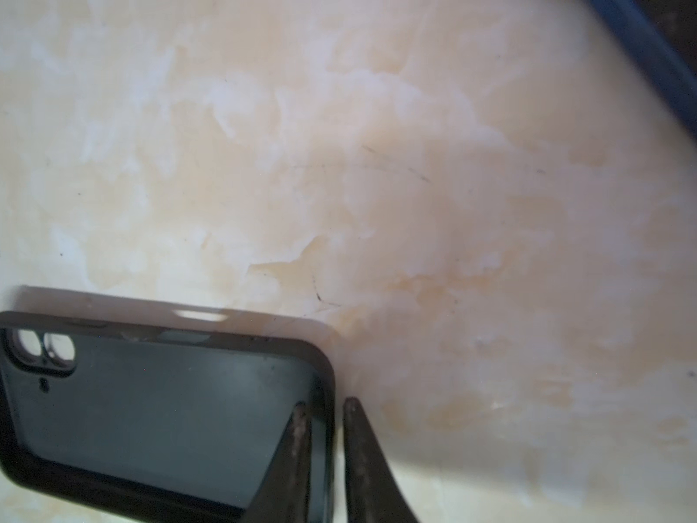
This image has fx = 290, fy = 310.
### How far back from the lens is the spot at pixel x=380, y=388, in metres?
Approximately 0.10 metres.

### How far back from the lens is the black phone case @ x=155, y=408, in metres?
Approximately 0.11 metres.

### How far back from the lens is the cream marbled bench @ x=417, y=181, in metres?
Approximately 0.09 metres.

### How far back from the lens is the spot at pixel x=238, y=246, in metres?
Approximately 0.10 metres.

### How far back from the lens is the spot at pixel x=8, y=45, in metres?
Approximately 0.10 metres.

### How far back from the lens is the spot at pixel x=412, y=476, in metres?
Approximately 0.10 metres.

